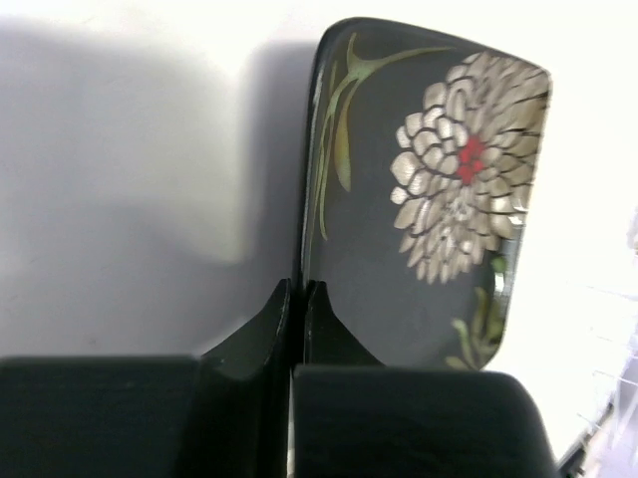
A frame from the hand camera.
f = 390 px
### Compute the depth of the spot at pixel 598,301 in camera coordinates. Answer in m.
0.513 m.

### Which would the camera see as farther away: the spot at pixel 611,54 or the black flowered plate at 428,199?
The spot at pixel 611,54.

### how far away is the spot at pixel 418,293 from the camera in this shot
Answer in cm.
20.3 cm.

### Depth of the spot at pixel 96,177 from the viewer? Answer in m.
0.108 m.

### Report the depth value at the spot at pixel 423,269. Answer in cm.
20.1 cm.

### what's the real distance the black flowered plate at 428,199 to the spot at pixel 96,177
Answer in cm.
14.1 cm.

